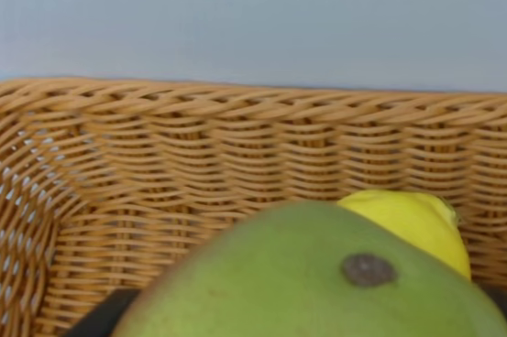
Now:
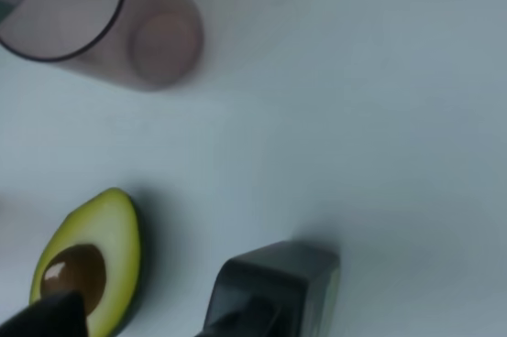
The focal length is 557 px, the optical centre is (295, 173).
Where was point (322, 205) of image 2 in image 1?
out of view
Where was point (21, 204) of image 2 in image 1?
out of view
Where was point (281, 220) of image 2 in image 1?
out of view
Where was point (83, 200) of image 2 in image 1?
out of view
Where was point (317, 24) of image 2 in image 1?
out of view
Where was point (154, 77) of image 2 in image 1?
out of view
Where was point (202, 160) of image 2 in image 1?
out of view
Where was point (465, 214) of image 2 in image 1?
out of view
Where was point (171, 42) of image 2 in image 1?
out of view
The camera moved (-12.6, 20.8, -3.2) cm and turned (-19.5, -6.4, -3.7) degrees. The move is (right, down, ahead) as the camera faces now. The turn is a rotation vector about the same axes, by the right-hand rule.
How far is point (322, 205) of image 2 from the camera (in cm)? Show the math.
Same point in image 1: out of view, so can't triangulate
Depth by eye ≈ 30.4 cm
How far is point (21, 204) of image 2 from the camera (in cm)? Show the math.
Same point in image 1: out of view, so can't triangulate
Depth by eye ≈ 33.9 cm
